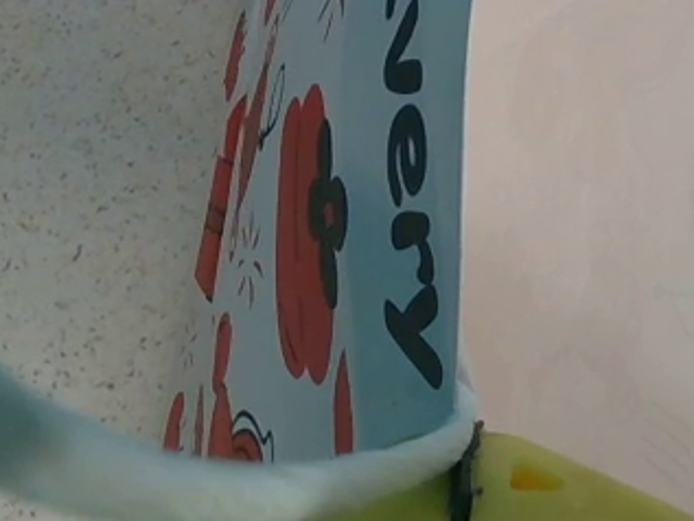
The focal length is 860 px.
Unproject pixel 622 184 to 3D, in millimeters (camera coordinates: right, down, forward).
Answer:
(82, -22, 244)

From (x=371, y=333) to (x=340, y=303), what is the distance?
1.2 cm

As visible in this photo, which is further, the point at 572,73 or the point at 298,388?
the point at 572,73

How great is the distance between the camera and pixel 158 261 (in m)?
0.426

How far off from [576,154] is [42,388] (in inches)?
10.84

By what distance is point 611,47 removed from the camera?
0.805 ft

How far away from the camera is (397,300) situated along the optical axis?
9.9cm

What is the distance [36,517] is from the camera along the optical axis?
40.2 cm

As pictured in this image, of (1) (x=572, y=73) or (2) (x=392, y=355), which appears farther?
(1) (x=572, y=73)

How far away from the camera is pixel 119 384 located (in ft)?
1.357

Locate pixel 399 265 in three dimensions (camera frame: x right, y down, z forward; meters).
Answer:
(0.006, 0.001, 0.100)

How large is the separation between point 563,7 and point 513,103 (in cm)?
3.4

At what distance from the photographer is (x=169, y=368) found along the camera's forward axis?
41.4cm

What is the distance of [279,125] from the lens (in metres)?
0.163

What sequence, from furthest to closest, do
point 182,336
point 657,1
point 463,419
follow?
point 182,336 > point 657,1 > point 463,419

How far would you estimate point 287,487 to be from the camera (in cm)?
7.9

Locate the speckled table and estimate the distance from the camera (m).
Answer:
(36, 40), 0.455 m
